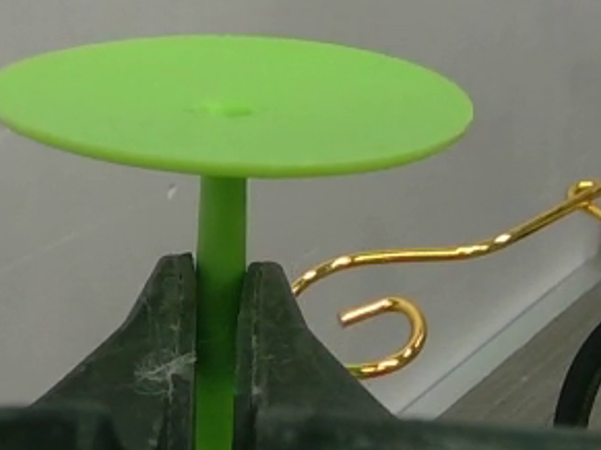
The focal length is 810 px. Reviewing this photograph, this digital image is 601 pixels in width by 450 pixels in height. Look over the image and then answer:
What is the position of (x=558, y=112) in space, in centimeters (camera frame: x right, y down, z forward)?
(17.7, -7.8, 57.2)

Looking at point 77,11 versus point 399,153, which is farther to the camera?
point 77,11

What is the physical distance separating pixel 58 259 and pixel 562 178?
41.5 centimetres

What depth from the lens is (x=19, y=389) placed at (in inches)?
13.07

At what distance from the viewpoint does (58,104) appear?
11.7cm

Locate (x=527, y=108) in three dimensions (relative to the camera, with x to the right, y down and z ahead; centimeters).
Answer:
(14.7, -7.7, 54.1)

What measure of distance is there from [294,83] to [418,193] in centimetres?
35.9

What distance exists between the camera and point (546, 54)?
1.748ft

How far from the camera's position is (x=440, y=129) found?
11.6cm

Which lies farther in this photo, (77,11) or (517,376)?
(517,376)

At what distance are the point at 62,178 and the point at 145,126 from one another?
0.210 m

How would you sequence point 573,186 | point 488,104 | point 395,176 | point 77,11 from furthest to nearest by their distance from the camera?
point 573,186 → point 488,104 → point 395,176 → point 77,11

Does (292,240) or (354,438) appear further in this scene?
(292,240)

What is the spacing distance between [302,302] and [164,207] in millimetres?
124

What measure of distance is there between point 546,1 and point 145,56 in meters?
0.420

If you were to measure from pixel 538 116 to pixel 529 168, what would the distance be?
38 millimetres

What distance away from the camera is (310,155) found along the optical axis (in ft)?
0.357

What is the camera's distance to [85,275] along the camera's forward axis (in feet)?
1.099

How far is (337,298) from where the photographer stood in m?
0.469

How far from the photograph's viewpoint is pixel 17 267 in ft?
1.018

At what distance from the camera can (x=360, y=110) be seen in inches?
4.91

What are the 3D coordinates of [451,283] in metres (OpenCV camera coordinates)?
(0.100, 0.039, 0.556)

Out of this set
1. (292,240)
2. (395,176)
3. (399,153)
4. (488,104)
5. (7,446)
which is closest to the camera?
(7,446)
